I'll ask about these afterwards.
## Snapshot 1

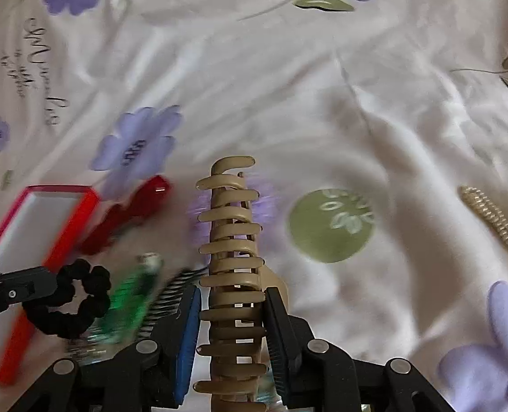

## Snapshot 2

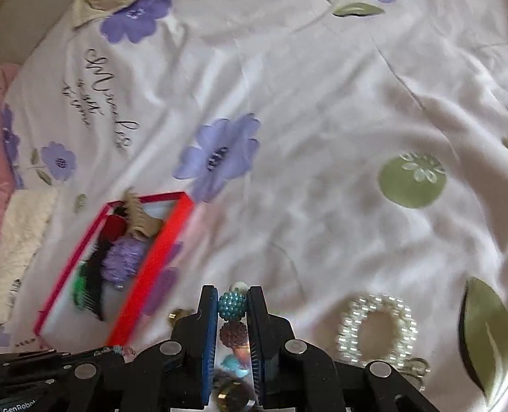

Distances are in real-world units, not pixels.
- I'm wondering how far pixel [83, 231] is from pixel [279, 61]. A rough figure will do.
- About 51 cm
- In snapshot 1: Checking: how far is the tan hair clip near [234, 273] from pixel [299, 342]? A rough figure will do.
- About 4 cm
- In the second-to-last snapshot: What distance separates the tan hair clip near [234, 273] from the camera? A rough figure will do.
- About 11 cm
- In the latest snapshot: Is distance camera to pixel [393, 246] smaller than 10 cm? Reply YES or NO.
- NO
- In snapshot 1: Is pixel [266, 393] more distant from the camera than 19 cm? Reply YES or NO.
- NO
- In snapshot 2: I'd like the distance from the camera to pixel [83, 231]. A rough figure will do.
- About 51 cm
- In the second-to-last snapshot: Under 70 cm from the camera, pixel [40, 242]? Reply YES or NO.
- YES
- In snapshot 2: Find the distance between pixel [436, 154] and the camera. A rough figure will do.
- About 23 cm
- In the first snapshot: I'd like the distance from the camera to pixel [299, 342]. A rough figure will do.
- About 8 cm
